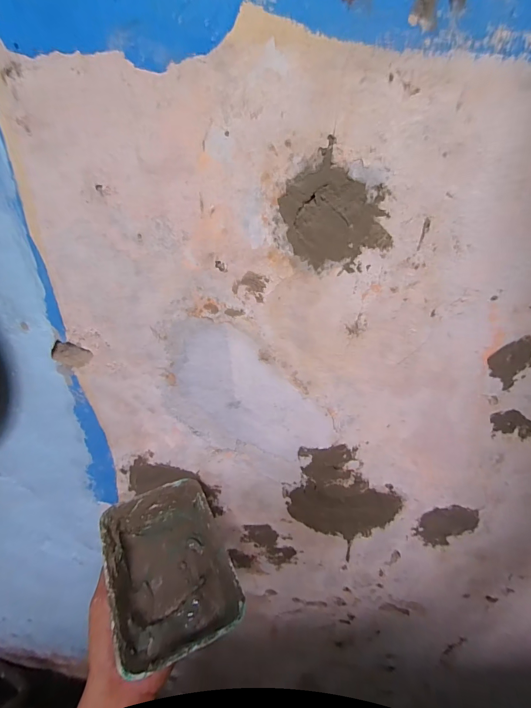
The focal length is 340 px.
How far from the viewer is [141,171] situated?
0.27 meters

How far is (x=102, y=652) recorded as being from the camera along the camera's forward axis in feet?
0.99

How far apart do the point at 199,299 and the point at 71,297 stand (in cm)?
12.9

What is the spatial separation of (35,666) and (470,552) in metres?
1.06

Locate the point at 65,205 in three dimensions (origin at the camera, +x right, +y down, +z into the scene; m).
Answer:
(-0.169, -0.125, 0.287)

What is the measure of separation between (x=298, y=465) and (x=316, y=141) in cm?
34.6

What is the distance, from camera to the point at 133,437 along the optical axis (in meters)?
0.43

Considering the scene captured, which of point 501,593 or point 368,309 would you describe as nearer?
point 368,309

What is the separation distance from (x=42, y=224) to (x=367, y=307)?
11.75 inches

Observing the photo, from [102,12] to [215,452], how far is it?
16.06 inches

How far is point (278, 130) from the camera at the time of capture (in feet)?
0.82

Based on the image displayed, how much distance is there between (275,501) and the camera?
1.539ft

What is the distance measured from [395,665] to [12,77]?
1.02 metres

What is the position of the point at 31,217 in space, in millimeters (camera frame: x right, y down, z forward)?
(-203, -118, 295)

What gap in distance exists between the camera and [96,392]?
1.294ft

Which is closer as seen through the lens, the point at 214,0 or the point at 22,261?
the point at 214,0

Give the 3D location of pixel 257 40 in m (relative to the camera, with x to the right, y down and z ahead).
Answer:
(-0.005, -0.205, 0.223)

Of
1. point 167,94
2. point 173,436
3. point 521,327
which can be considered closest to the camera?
point 167,94

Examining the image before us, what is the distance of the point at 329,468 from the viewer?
428 mm

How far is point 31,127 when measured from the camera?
0.26 metres

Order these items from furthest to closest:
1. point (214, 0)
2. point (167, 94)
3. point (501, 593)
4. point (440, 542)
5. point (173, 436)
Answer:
point (501, 593), point (440, 542), point (173, 436), point (167, 94), point (214, 0)

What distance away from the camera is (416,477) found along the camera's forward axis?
0.42m

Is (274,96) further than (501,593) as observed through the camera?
No
